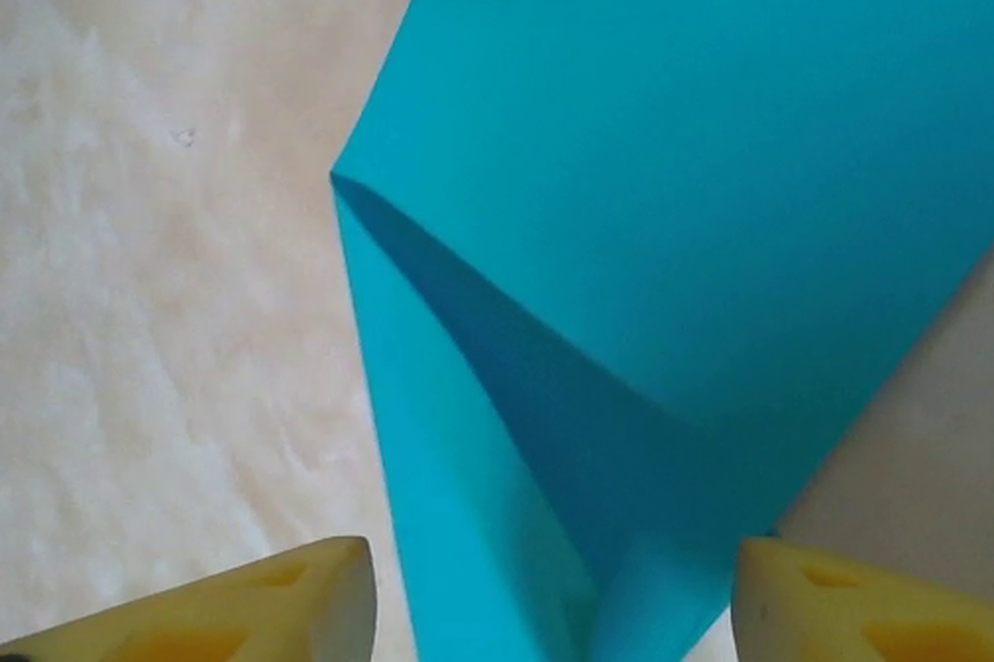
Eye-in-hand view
The sideways and vertical offset from the gripper's axis to the paper at (735, 69) is 25 mm right and 53 mm up.
The camera is separated from the paper at (735, 69) by 107 mm.
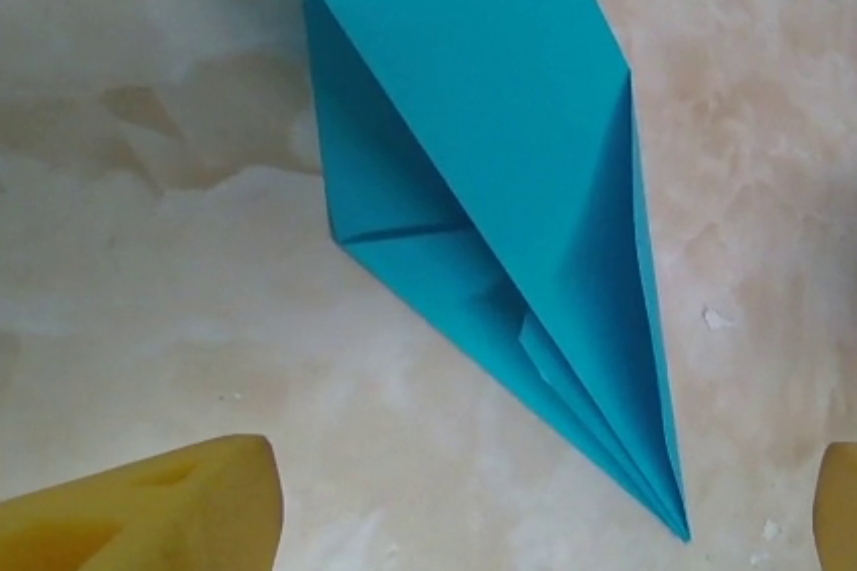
The sideways and vertical offset from the gripper's axis to the paper at (470, 77) is 16 mm left and 21 mm up.
The camera is separated from the paper at (470, 77) by 162 mm.
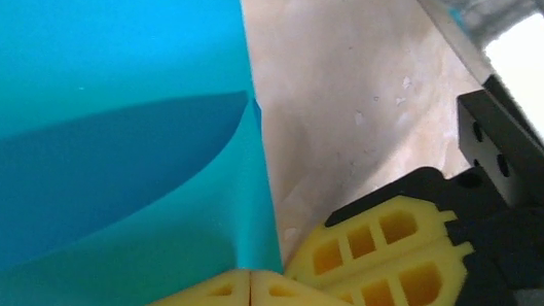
The sideways and vertical offset from the gripper's axis to the teal paper sheet at (97, 179) is 27 mm left and 36 mm up.
The camera is separated from the teal paper sheet at (97, 179) by 70 mm.
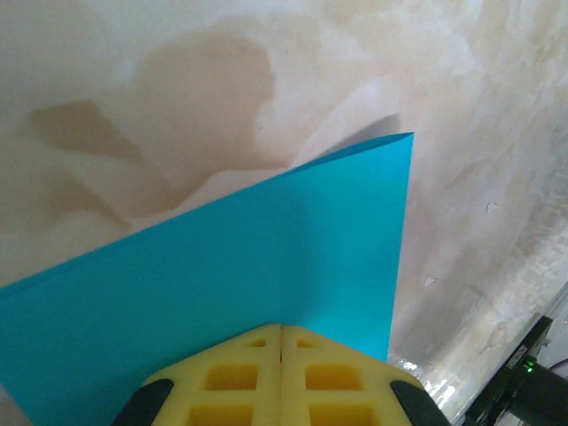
The sideways and vertical offset from the gripper's axis to the teal paper sheet at (298, 248) is 4 mm right and 28 mm up.
The camera is separated from the teal paper sheet at (298, 248) by 85 mm.
